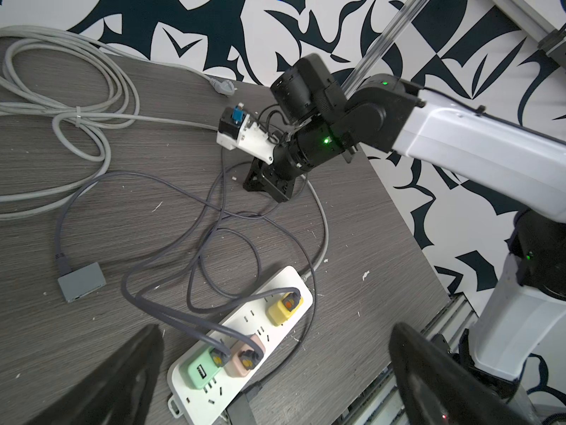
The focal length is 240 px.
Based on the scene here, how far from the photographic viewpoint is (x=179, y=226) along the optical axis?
1.216 feet

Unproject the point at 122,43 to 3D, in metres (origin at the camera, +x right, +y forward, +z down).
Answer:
(-0.329, 0.457, -0.323)

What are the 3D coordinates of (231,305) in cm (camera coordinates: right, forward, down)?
(-7.3, 33.3, 12.2)

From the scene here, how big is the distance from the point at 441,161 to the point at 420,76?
2.086 feet

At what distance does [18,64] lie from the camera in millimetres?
338

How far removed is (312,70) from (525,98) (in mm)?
621

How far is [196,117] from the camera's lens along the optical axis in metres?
0.49

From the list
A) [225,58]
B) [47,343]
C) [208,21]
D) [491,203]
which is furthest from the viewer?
[491,203]

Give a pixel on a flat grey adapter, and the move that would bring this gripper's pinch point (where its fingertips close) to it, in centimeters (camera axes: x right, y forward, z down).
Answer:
(81, 281), offset (-23.1, 17.1, 2.8)

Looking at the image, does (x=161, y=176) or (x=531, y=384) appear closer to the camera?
(x=161, y=176)

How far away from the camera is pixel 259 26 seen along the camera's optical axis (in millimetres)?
569

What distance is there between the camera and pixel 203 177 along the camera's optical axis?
1.427 ft

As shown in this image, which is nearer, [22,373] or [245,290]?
[22,373]

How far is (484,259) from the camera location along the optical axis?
0.69 m

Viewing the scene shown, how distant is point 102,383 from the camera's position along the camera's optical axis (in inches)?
2.52

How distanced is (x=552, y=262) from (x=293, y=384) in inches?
13.50

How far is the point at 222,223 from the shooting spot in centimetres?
41.5

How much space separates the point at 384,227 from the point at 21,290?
0.72m
